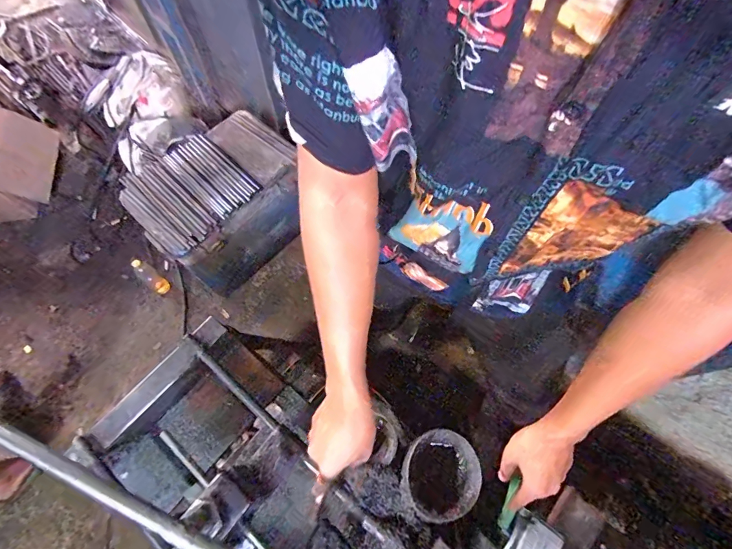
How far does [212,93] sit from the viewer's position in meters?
1.498

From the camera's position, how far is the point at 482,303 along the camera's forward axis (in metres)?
0.545

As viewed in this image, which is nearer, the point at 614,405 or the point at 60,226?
the point at 614,405

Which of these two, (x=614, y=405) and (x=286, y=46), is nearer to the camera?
(x=286, y=46)

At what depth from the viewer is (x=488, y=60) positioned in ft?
0.685

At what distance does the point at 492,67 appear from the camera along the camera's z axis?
0.212 metres

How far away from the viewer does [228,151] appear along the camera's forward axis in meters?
1.202

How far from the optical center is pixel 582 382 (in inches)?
18.00

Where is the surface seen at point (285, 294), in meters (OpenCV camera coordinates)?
(-0.313, 0.079, 1.502)

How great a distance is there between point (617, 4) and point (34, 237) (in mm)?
1842

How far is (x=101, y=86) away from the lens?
1.730 meters

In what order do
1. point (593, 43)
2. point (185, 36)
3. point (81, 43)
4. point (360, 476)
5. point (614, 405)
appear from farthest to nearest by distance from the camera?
point (81, 43) > point (185, 36) > point (360, 476) > point (614, 405) > point (593, 43)

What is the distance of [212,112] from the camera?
4.908 feet

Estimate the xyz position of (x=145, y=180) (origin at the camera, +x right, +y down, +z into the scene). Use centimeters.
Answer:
(-64.8, -27.4, 114.2)

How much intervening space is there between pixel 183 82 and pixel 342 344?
1.630 metres

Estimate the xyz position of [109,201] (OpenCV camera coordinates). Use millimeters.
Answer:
(-1023, -289, 1549)

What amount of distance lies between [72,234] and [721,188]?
6.029ft

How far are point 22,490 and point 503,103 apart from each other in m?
1.646

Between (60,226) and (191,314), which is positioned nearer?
(191,314)

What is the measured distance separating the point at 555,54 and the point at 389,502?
0.569 m

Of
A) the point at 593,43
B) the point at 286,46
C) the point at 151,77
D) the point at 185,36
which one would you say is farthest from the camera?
the point at 151,77

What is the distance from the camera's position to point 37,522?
3.761 ft

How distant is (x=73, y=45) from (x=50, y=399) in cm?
168.3
